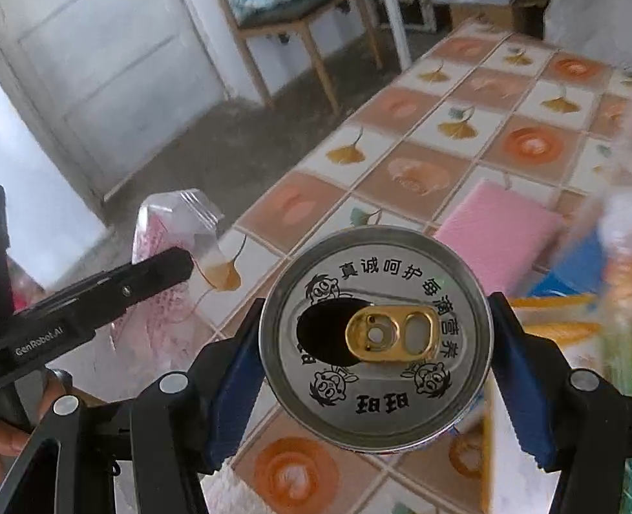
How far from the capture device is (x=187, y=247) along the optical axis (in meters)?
0.20

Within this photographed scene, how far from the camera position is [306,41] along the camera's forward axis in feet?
3.98

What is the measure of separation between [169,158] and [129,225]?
1.266ft

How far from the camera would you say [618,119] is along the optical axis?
1.178ft

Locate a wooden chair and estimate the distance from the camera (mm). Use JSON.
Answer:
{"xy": [307, 6], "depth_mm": 1176}

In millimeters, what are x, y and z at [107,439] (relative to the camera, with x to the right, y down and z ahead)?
(-46, 40, 71)

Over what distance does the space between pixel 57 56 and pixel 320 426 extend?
1787 millimetres

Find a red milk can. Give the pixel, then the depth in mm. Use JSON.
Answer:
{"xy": [375, 339], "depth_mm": 98}

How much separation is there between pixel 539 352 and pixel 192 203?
16.8cm

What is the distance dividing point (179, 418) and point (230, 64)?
1.87m

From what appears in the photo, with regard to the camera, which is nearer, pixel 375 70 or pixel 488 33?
pixel 488 33

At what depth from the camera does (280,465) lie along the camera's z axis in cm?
27.7

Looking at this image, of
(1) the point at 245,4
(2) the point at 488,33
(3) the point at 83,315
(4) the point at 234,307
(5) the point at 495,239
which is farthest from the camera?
(1) the point at 245,4

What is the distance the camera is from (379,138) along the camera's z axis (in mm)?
469

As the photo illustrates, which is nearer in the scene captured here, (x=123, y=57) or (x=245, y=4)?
(x=245, y=4)

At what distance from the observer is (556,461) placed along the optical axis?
62 mm

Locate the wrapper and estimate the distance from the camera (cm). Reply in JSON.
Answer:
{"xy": [174, 225], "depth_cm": 19.5}

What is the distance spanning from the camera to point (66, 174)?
4.394ft

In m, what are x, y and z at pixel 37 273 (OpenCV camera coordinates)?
(-1.192, 0.109, 1.393)

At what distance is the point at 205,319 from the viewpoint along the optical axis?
38.6 cm
